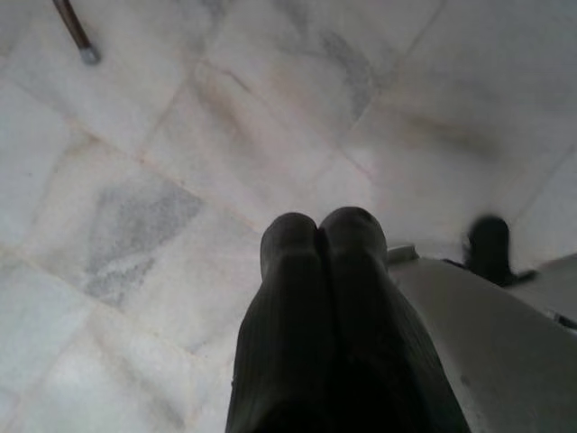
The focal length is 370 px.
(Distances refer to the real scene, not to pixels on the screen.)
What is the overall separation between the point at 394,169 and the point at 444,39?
22.8 cm

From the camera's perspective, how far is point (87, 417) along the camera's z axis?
0.666 meters

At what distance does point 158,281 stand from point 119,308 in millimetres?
86

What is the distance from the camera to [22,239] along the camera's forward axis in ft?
2.097

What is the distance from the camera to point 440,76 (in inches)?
23.79

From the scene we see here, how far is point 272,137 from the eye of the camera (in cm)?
61.7

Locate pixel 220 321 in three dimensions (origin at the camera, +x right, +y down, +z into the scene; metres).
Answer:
(-0.122, 0.182, 0.640)

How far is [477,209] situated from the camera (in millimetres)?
611

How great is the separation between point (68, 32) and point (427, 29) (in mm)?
602

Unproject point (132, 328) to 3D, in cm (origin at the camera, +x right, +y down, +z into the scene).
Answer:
(-27.9, 19.7, 64.8)

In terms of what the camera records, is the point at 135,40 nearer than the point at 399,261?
No

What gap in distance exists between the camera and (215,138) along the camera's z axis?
0.619 meters

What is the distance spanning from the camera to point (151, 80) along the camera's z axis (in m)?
0.620

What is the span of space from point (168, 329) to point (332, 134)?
439 millimetres

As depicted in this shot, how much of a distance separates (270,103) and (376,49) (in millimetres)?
195

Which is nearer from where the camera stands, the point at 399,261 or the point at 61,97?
the point at 399,261

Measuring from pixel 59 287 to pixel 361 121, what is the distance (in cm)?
59.5

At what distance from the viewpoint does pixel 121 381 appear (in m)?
0.658

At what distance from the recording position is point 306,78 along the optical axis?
61.1 centimetres

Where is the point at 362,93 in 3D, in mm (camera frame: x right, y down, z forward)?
(119, -204, 609)
